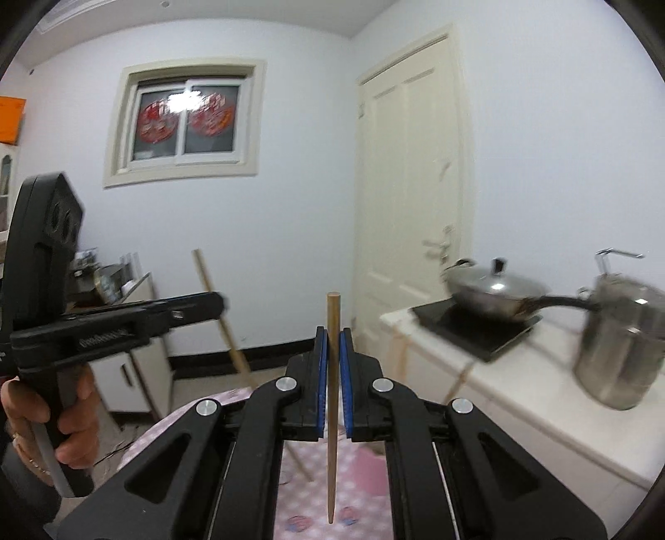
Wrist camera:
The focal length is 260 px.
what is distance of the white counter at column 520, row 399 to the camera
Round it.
About 33 centimetres.
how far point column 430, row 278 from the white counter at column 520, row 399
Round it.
About 87 centimetres.
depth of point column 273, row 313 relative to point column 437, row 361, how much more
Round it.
About 121 centimetres.
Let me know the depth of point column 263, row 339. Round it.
About 174 centimetres.
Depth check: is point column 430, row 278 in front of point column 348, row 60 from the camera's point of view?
Yes.
